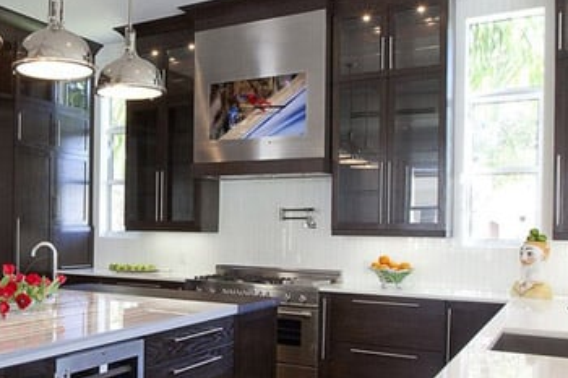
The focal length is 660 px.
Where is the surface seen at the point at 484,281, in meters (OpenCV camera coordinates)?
(1.39, 0.69, 5.17)

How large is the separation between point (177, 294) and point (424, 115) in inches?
94.4

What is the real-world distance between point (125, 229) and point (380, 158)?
2510 mm

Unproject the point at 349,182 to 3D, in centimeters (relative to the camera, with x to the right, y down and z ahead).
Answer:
(46, -4, 528)

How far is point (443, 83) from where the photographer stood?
16.7ft

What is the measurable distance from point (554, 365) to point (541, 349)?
0.66m

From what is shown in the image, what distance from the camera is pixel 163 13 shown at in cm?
588

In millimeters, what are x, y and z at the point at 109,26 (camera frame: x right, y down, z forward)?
(-1641, -1519, 6074)

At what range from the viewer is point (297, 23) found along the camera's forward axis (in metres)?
5.35

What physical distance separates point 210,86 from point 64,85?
1592mm

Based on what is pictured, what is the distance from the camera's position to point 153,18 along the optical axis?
5995 mm

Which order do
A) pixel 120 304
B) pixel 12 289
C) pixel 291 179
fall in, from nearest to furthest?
pixel 12 289 → pixel 120 304 → pixel 291 179

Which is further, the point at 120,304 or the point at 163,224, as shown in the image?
the point at 163,224

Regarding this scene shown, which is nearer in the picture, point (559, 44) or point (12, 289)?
point (12, 289)

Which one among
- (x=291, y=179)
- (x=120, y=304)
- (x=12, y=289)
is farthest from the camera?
(x=291, y=179)

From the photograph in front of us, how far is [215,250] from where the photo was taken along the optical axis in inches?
239

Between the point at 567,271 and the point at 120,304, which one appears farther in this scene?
the point at 567,271

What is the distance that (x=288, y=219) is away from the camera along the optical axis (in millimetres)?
5739

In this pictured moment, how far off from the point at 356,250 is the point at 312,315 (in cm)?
76

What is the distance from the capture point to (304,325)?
16.4 feet

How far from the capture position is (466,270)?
5.23 m

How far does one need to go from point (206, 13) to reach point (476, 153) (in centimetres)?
238

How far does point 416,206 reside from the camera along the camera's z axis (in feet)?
16.8
